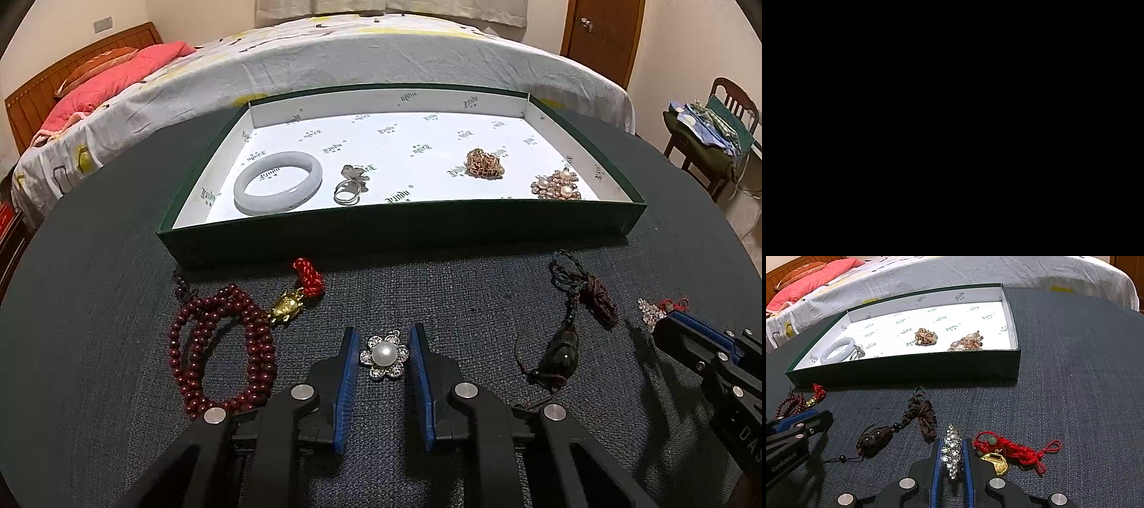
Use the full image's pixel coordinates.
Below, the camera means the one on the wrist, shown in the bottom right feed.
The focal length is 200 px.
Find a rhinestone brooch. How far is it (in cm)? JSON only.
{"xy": [952, 455], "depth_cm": 12.1}
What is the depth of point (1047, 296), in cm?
35.9
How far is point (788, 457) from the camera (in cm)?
9.4
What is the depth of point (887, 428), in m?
0.159
